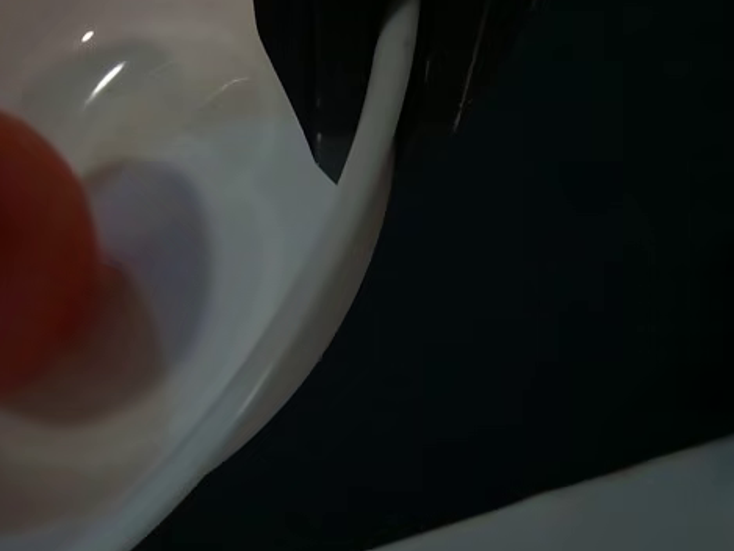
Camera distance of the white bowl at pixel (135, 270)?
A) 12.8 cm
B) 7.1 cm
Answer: A) 12.8 cm
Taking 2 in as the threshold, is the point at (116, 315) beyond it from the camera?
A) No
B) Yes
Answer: B) Yes
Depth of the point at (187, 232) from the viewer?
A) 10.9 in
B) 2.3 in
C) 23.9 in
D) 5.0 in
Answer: D) 5.0 in
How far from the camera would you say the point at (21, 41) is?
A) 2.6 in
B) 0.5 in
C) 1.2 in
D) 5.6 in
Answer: D) 5.6 in
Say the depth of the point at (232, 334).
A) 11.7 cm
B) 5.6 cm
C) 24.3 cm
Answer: A) 11.7 cm
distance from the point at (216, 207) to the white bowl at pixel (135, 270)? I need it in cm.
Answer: 2.1 cm
